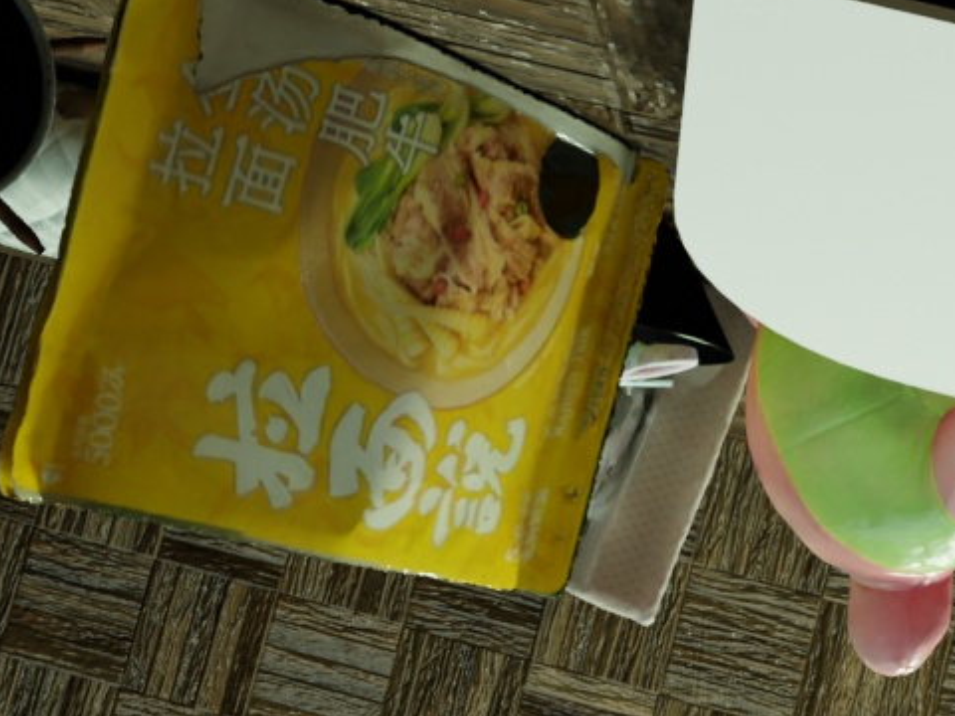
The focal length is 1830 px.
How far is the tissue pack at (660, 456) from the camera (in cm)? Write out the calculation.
Opposite edges: (721, 295), (599, 608)
Actual size ≈ 17.9 cm
Apparent size = √((721 − 599)² + (608 − 295)²) = 336 px
Depth = focal length × actual size / apparent size = 1830 × 17.9 / 336 = 97.5 cm
